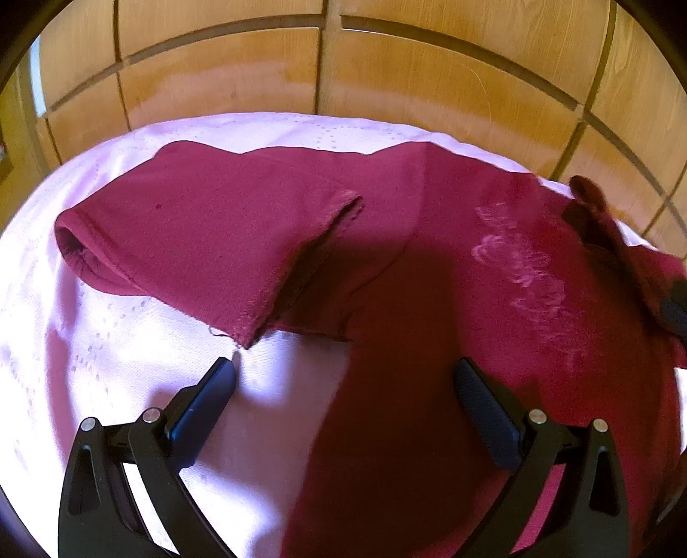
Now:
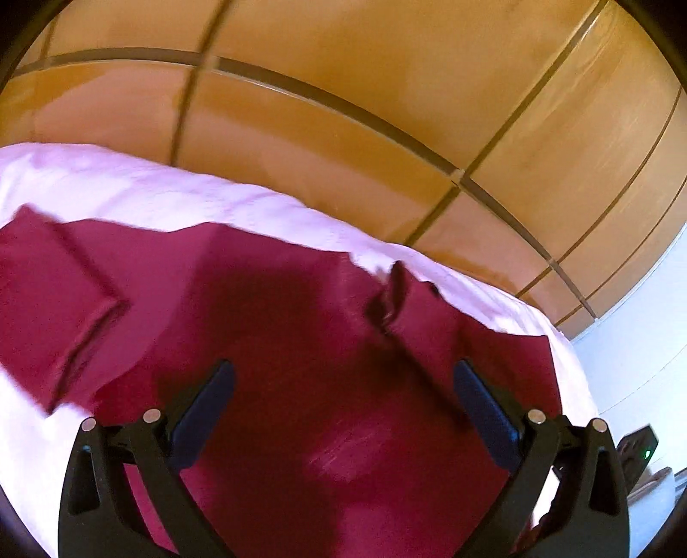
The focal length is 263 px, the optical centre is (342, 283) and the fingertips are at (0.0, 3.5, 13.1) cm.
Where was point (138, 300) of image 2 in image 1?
[370, 203]
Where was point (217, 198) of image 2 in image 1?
[395, 132]
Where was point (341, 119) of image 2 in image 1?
[479, 62]
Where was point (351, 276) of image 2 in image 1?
[543, 193]
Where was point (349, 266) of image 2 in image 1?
[538, 186]
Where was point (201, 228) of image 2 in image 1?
[404, 146]
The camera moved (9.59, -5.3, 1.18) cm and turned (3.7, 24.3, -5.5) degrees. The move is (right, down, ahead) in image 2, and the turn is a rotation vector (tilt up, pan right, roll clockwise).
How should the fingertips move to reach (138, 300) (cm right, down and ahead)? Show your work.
Match in image 1: (370, 203)
Lens distortion: too large to triangulate
Estimated depth ≈ 14.1 cm
Right of the camera ≈ -14.1 cm
Down from the camera ≈ 1.1 cm
From the fingertips = (right, down, depth) - fingertips = (-14.1, 1.1, 14.1) - (0.0, 3.5, 13.1) = (-14.1, -2.4, 1.0) cm
Is that point where the fingertips would close? no
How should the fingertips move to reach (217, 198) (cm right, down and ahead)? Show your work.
Match in image 1: (395, 132)
Lens distortion: too large to triangulate
Estimated depth ≈ 24.9 cm
Right of the camera ≈ -13.4 cm
Down from the camera ≈ -9.1 cm
From the fingertips = (right, down, depth) - fingertips = (-13.4, -9.1, 24.9) - (0.0, 3.5, 13.1) = (-13.4, -12.6, 11.8) cm
Is that point where the fingertips would close? no
